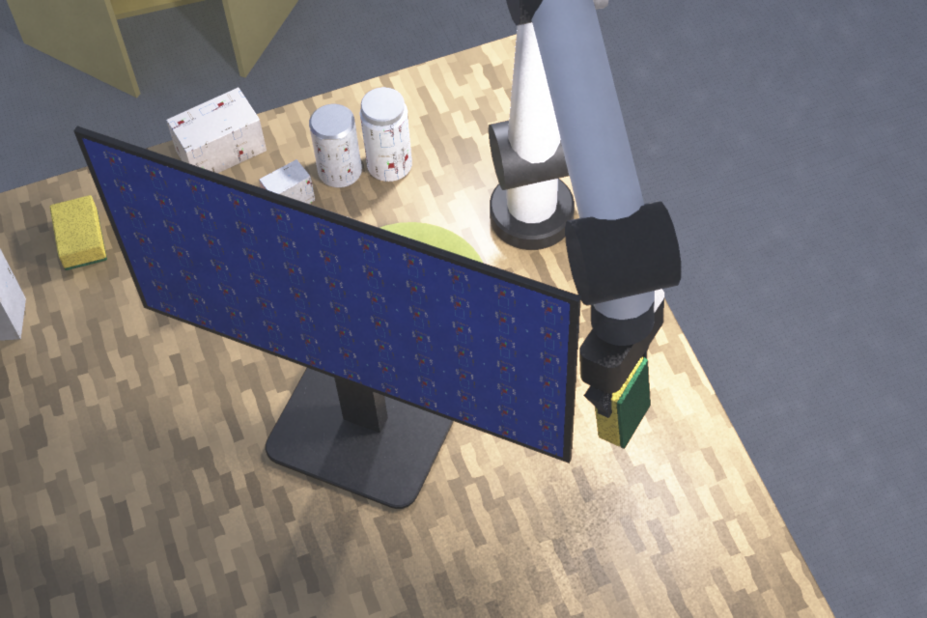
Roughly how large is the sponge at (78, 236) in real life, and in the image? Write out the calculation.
Real size ~ 10.3 cm
Endpoints: (71, 200), (84, 266)
Size in the image = sqrt((84 - 71)**2 + (266 - 200)**2) = 67 px
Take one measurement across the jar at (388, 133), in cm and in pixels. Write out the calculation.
Real size ~ 6.5 cm
Endpoints: (363, 136), (408, 132)
Size in the image = sqrt((408 - 363)**2 + (136 - 132)**2) = 45 px
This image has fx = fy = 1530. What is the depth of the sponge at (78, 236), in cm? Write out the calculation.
Distance = focal length * real size / size in the image = 1530 * 10.3 / 67 = 235.2 cm
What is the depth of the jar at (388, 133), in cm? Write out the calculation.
Distance = focal length * real size / size in the image = 1530 * 6.5 / 45 = 221.0 cm
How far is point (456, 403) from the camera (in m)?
1.851
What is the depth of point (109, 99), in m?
3.398
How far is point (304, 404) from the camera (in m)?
2.070
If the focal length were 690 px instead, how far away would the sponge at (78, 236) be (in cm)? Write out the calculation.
Distance = focal length * real size / size in the image = 690 * 10.3 / 67 = 106.1 cm
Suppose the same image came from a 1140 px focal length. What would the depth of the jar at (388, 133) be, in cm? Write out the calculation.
Distance = focal length * real size / size in the image = 1140 * 6.5 / 45 = 164.7 cm
